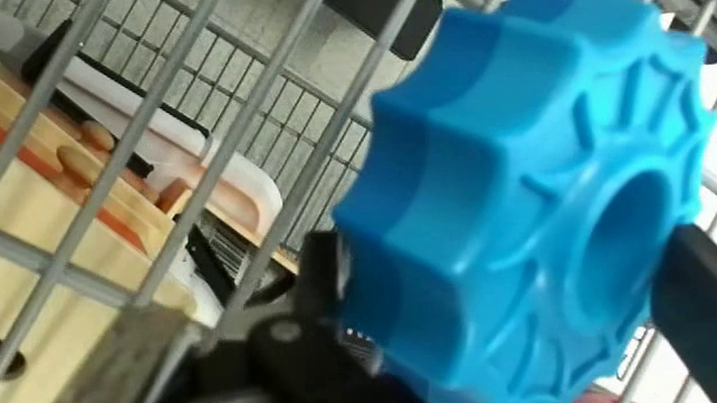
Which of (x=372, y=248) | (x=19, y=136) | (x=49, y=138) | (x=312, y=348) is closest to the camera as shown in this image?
(x=312, y=348)

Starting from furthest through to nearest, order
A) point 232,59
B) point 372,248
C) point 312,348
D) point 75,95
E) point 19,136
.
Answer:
point 232,59
point 75,95
point 19,136
point 372,248
point 312,348

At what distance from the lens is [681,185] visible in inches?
6.31

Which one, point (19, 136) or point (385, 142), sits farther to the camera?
point (19, 136)

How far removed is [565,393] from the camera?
0.510ft

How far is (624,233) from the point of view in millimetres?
159

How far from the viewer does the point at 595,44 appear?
133 mm

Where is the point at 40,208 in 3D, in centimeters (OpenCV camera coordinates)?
(-14.1, 0.3, 36.5)

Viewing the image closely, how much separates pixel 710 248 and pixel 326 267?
0.071 metres

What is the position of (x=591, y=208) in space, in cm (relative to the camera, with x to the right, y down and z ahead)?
(3.9, 0.1, 13.6)

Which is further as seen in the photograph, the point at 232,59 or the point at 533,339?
the point at 232,59

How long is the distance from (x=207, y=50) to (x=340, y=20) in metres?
0.181

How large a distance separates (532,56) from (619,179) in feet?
0.084

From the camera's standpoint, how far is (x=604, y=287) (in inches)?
6.22

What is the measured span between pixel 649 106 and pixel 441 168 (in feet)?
0.143

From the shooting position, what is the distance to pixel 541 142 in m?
0.127

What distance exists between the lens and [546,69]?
0.130 m

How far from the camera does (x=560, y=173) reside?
0.130 m

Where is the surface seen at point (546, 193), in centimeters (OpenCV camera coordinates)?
(3.0, -0.1, 12.9)

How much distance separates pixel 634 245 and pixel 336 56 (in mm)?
793

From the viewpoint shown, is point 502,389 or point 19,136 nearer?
point 502,389

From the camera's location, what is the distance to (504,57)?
0.445 ft

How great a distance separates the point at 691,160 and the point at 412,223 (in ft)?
0.211
